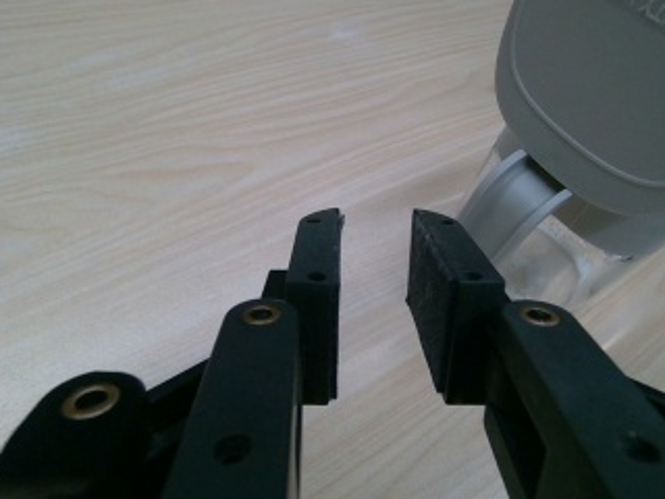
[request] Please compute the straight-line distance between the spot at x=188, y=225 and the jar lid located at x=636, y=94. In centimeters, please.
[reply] 18.3 cm
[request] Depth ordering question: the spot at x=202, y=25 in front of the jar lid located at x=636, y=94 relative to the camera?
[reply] no
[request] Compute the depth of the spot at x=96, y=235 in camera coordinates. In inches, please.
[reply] 8.1 in
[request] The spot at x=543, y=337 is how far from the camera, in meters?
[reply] 0.069 m
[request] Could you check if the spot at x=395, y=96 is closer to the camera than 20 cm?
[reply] no
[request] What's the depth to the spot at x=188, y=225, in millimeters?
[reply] 218 mm
